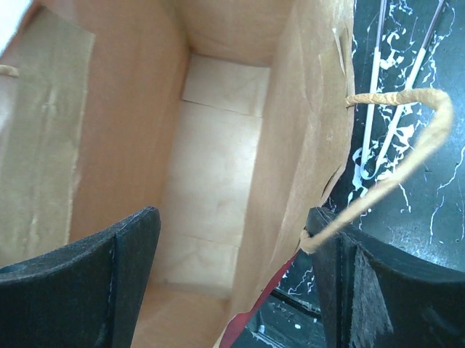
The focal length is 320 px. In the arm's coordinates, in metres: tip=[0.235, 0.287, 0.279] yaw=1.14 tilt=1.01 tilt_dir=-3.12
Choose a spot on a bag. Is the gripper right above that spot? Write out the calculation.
Bag: pixel (218, 174)
Spot straight below the gripper: (367, 190)
Offset right in the image ≈ -0.156 m
Offset up in the image ≈ 0.019 m
Image right, in the arm's axes = (cos(yaw), sin(yaw)) = (cos(1.14), sin(1.14)) = (0.418, 0.909)
Image up, in the arm's axes = (-sin(yaw), cos(yaw)) = (-0.909, 0.418)
Move = offset right * image right + offset up * image up = -0.156 * (0.418, 0.909) + 0.019 * (-0.909, 0.418) = (-0.082, -0.134) m
New position = tip + move = (0.235, 0.287) + (-0.082, -0.134) = (0.153, 0.153) m
Length of the move = sqrt((-0.082)^2 + (-0.134)^2) = 0.157 m
Lined up (within 0.02 m)? 0.157 >= 0.02, so no
